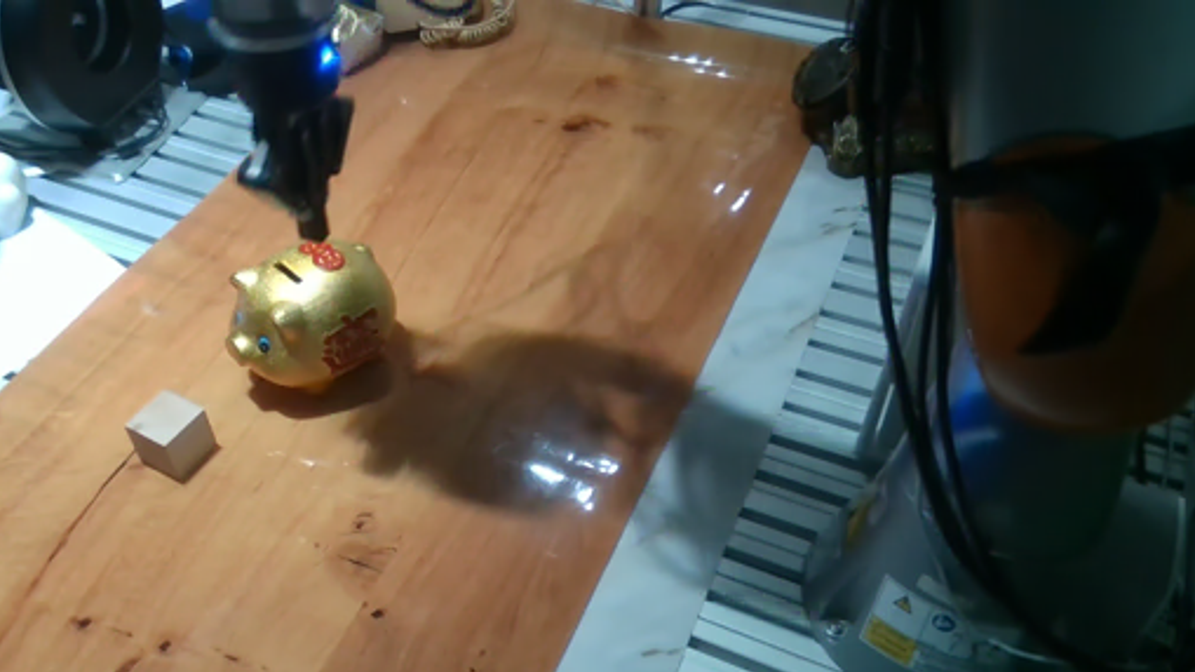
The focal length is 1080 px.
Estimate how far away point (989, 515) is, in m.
0.656
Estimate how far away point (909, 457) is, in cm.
69.6
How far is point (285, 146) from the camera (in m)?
0.761
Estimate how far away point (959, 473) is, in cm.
66.9
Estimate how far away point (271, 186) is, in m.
0.758
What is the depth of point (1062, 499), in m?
0.646
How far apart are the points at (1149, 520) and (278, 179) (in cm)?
60.9
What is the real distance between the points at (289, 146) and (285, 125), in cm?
1.7
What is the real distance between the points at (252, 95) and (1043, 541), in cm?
58.1
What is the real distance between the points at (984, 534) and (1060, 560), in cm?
4.5
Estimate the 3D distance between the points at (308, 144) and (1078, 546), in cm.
56.8
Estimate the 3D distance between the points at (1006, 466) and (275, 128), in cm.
52.3
